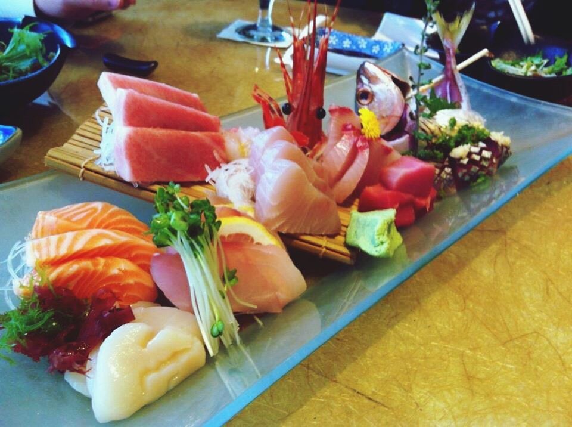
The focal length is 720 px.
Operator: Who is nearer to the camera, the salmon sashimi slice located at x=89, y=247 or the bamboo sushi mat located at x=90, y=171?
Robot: the salmon sashimi slice
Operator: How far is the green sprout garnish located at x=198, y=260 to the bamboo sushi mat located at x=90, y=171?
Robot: 10 cm
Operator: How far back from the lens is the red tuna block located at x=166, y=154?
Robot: 40 cm
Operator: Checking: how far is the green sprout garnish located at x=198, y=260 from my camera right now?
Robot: 34 cm
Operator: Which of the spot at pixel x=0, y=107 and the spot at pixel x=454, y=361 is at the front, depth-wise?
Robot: the spot at pixel x=454, y=361
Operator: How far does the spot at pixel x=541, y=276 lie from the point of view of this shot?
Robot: 41 cm
